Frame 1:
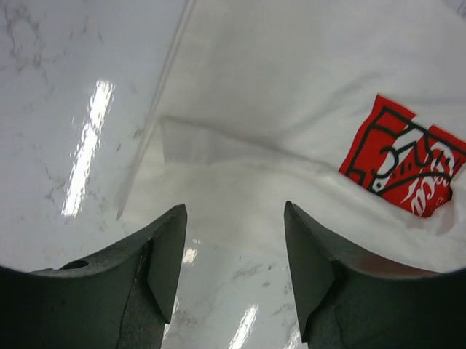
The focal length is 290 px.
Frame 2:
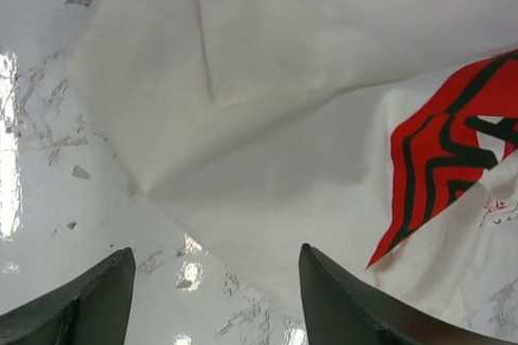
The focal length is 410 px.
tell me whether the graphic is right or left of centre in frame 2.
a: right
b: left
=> a
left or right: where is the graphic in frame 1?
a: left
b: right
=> b
